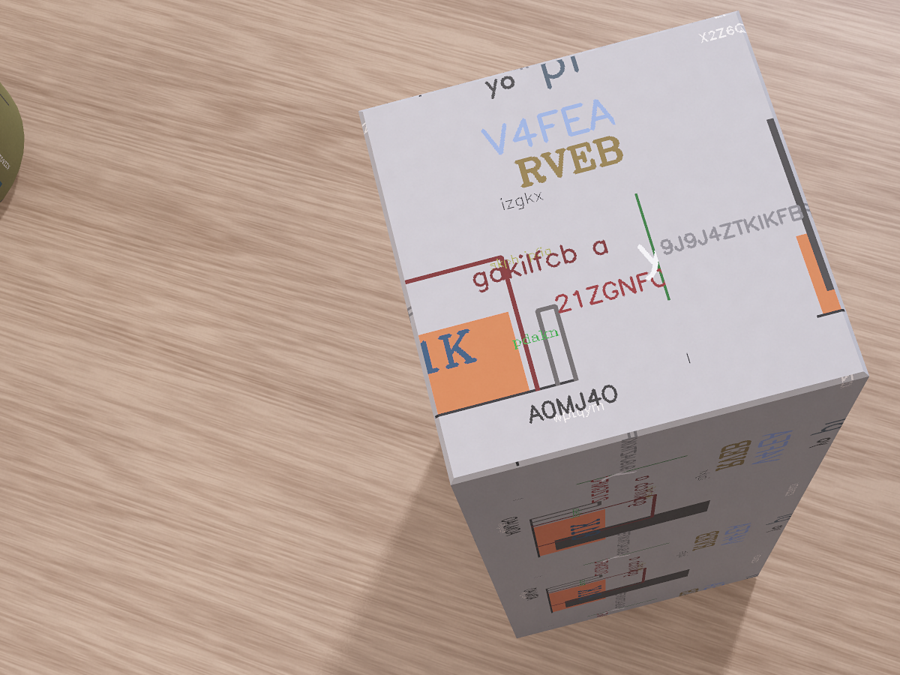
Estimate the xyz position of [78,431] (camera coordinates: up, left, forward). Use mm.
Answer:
(-28, 112, 445)

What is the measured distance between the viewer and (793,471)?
0.953ft

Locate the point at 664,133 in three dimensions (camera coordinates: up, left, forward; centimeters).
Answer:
(3.5, -3.6, 25.2)

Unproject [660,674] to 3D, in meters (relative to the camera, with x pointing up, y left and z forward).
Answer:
(-0.092, -0.057, 0.405)

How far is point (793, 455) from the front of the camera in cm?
27.7

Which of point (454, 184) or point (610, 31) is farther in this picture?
point (610, 31)

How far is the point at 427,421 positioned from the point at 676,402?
203 millimetres

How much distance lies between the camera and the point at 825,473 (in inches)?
16.47

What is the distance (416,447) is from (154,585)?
8.5 centimetres

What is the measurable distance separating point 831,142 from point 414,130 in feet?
0.755

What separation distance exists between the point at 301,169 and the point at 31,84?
97mm

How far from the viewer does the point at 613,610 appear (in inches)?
16.00

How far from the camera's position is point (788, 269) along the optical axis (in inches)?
9.54

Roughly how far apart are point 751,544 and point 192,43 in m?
0.249

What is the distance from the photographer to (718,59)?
0.256 metres

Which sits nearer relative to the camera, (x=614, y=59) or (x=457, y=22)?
(x=614, y=59)

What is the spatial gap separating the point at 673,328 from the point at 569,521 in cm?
5.8

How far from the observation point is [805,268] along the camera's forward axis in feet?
0.794

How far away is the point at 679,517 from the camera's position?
307mm

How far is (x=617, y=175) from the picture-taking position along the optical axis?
25.1 cm
